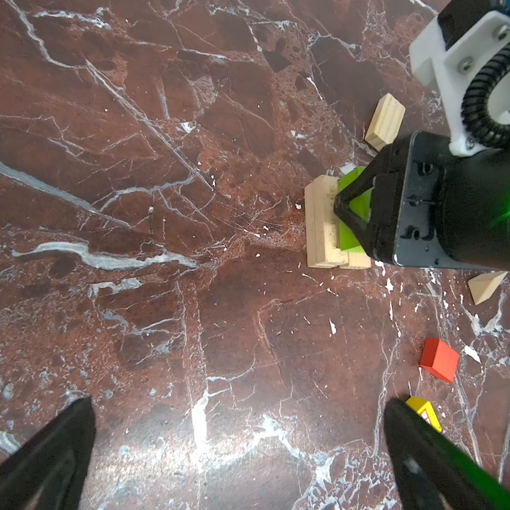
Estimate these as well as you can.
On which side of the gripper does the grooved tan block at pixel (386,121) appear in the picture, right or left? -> right
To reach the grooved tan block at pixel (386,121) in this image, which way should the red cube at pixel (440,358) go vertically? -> up
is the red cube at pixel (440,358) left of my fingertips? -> no
